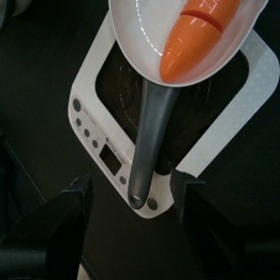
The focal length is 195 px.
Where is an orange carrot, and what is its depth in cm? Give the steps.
Location: (198, 39)
Edge pixels: (176, 25), (212, 46)
Size in pixels = sqrt((212 - 176)^2 + (46 - 25)^2) = 42 px
Actual size: about 3.1 cm
Distance = focal length * actual size / size in pixels = 195 * 3.1 / 42 = 14.4 cm
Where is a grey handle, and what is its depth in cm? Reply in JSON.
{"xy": [154, 125], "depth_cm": 17.9}
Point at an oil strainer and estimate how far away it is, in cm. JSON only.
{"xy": [149, 31], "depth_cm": 18.6}
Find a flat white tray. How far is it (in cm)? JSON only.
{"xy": [97, 118], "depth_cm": 23.7}
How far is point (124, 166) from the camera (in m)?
0.237
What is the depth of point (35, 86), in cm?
29.0
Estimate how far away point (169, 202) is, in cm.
22.0
